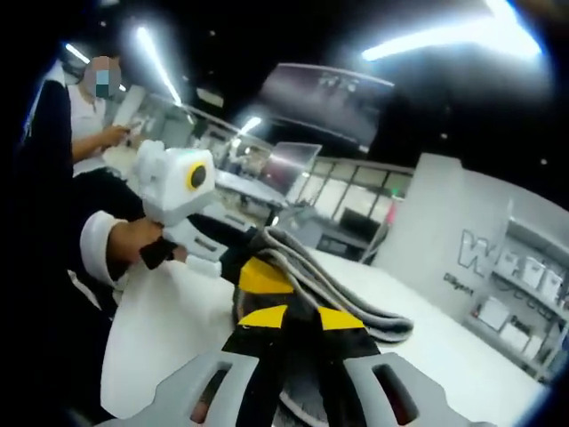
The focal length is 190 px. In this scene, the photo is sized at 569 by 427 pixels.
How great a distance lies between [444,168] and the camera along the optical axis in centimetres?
231.8

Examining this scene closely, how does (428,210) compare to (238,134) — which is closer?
(428,210)

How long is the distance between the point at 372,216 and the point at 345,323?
13.419ft

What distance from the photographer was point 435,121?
75.53 inches

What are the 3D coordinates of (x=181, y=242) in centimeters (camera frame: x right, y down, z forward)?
(-10.3, 1.9, 14.6)

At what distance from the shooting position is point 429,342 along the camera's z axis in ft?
1.131

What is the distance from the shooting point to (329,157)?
206.65 inches

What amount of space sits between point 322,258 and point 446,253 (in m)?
2.463

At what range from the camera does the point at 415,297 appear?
0.797m

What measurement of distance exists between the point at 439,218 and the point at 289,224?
229.7 cm

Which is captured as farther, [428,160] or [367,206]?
[367,206]

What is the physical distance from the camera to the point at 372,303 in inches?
19.24

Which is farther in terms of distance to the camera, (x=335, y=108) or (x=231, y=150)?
(x=231, y=150)

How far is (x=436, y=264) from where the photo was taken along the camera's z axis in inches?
84.60

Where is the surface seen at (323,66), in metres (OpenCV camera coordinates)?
(0.119, -0.707, 0.641)

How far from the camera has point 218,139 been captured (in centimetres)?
476.6

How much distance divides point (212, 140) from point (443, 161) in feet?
18.246
